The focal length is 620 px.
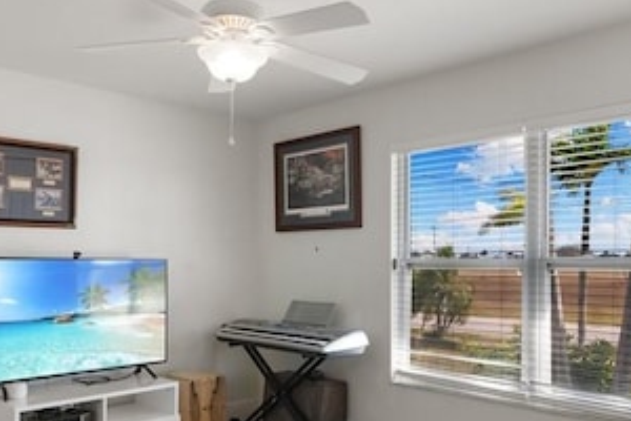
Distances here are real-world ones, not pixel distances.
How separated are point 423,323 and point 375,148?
1238mm

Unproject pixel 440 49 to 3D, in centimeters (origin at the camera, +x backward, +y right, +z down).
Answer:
(-359, 69, -88)

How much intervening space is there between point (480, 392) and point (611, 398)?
0.73 meters

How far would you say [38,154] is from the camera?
12.9 ft

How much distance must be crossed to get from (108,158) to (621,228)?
3203 millimetres

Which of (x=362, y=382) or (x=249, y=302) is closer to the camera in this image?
(x=362, y=382)

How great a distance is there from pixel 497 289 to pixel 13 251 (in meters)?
2.97

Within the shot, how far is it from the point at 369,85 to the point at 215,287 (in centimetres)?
194

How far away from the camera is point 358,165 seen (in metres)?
4.45

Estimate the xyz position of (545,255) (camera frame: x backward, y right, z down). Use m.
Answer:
(-3.54, 1.29, 0.27)

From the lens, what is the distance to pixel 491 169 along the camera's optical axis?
12.5 feet

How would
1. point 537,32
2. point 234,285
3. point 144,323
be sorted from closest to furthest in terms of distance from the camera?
point 537,32, point 144,323, point 234,285

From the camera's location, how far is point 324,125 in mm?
4709

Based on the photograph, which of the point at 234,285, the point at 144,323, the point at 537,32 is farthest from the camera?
the point at 234,285

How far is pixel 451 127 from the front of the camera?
397 cm

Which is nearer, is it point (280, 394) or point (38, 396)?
point (38, 396)

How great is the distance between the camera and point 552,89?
3527 millimetres

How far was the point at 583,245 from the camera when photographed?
11.2 feet

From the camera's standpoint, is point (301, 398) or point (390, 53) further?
point (301, 398)

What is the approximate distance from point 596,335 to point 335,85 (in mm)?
2258

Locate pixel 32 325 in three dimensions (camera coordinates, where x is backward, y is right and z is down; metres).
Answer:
(-3.52, -1.65, 0.67)

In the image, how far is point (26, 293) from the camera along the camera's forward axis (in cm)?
352

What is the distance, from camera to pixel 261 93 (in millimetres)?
4455
